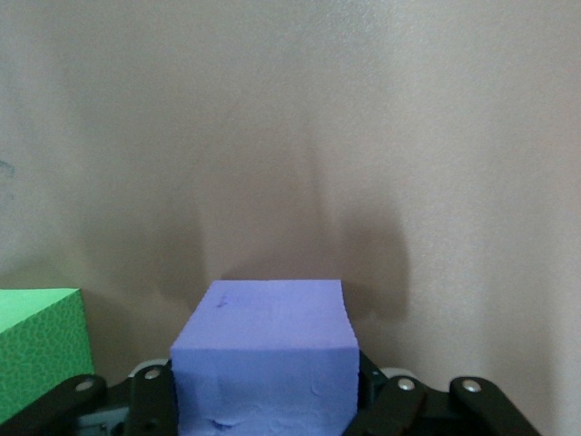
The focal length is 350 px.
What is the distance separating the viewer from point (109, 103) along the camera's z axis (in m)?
0.157

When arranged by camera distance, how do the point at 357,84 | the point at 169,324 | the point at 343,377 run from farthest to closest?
the point at 169,324 > the point at 357,84 > the point at 343,377

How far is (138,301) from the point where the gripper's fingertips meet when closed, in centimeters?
7.1

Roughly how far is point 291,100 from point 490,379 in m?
0.159

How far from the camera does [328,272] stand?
16.3 centimetres

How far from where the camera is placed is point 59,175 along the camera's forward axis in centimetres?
16.6

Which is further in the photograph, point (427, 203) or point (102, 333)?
point (102, 333)

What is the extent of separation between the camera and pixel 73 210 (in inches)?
6.63

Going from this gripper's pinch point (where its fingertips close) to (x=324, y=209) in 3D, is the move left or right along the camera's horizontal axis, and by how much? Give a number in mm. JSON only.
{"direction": "right", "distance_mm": 24}

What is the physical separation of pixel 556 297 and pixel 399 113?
10.8cm

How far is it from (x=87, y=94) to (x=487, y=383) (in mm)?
193

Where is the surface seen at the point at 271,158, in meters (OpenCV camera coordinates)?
(-0.009, -0.028, 0.155)

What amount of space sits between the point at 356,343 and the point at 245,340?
36mm

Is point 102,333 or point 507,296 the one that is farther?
point 102,333

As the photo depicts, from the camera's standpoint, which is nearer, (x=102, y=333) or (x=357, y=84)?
(x=357, y=84)

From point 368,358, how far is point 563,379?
10.3 cm

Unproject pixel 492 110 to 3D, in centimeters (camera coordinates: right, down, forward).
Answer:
(8.2, -4.6, 14.3)

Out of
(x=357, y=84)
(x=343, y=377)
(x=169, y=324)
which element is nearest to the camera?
(x=343, y=377)

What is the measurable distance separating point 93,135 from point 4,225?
6.7 centimetres

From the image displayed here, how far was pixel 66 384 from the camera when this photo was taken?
0.111m

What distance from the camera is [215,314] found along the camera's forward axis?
0.132m

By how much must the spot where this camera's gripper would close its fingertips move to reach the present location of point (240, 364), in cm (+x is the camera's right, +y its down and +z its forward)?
(-0.7, -1.7, -5.3)

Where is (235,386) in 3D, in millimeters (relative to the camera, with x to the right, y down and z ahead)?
(-19, 53, 112)

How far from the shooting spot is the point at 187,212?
163mm

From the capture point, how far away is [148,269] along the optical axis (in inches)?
6.72

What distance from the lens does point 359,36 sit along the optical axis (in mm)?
142
